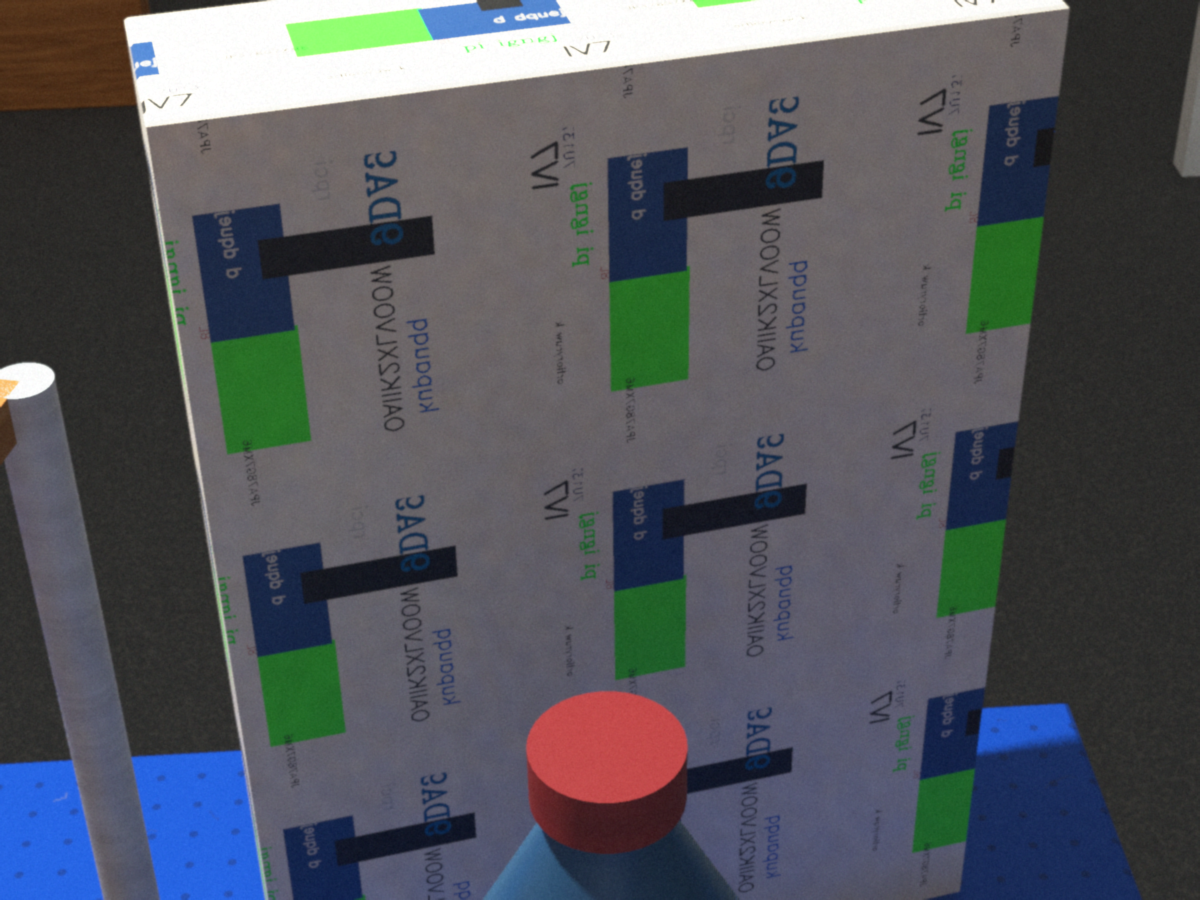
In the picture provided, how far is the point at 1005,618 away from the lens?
1.83 metres

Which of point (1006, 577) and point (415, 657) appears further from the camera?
point (1006, 577)

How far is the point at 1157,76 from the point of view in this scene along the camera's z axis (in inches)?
109.04

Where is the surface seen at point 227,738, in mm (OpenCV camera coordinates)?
(-316, 245, 1718)

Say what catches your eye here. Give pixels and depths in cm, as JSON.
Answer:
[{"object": "box", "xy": [604, 408], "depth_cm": 47.8}]

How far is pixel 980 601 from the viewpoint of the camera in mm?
547

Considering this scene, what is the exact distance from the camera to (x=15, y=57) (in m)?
2.69

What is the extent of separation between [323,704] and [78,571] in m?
0.12

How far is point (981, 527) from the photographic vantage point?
0.53 metres

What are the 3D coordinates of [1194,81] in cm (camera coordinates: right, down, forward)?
(72.3, -44.8, 245.8)

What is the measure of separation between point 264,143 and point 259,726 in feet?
0.52

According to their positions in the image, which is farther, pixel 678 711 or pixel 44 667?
pixel 44 667

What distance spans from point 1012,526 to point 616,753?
5.308ft

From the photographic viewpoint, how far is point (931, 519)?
20.70 inches

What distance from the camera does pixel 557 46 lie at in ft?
1.43

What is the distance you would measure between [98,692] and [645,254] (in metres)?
0.15

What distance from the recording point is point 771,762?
0.56 m

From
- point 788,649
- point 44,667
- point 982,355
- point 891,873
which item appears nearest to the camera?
point 982,355
